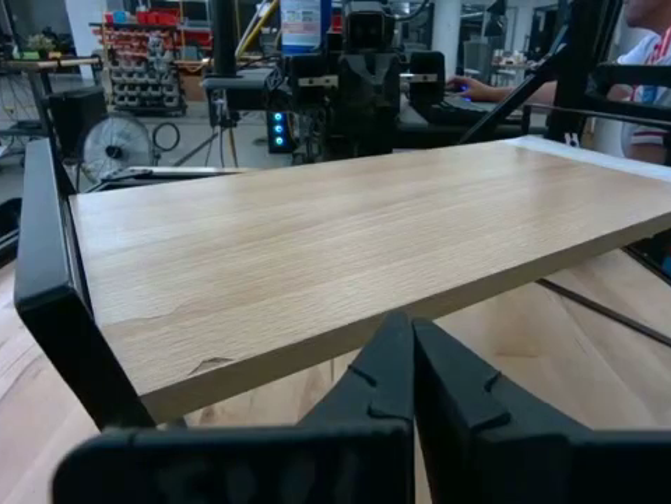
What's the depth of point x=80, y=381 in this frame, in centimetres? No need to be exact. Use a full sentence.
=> Point x=80, y=381 sits 11 centimetres from the camera.
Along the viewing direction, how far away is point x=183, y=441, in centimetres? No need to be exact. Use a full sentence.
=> The distance from the camera to point x=183, y=441 is 4 centimetres.
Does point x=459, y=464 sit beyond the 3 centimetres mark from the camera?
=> Yep
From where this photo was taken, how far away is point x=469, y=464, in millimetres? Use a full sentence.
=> In this image, the depth of point x=469, y=464 is roughly 62 millimetres.
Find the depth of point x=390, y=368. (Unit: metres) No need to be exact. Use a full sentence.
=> The z-distance from the camera to point x=390, y=368 is 0.08 metres.
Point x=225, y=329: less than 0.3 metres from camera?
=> Yep
